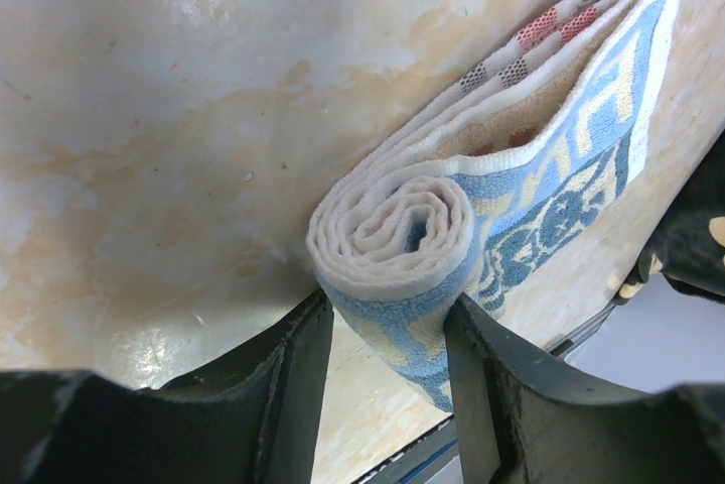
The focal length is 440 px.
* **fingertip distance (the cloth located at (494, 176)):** 2.1 in
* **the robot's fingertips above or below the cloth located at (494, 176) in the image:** below
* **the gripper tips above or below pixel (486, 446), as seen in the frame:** above
